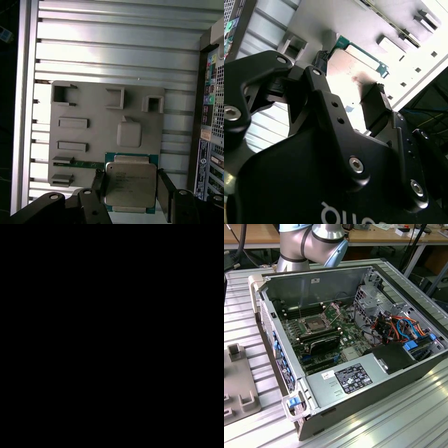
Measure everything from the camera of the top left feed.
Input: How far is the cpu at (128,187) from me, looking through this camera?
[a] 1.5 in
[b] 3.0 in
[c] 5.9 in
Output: [c] 5.9 in
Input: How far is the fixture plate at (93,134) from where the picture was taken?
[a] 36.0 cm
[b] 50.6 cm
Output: [a] 36.0 cm
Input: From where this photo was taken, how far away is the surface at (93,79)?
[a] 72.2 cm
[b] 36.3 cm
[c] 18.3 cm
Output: [b] 36.3 cm
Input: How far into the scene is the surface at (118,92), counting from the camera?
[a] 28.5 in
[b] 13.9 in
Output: [b] 13.9 in
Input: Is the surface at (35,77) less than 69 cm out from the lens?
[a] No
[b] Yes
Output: [b] Yes
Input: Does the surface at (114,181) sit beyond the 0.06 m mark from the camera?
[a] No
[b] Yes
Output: [b] Yes
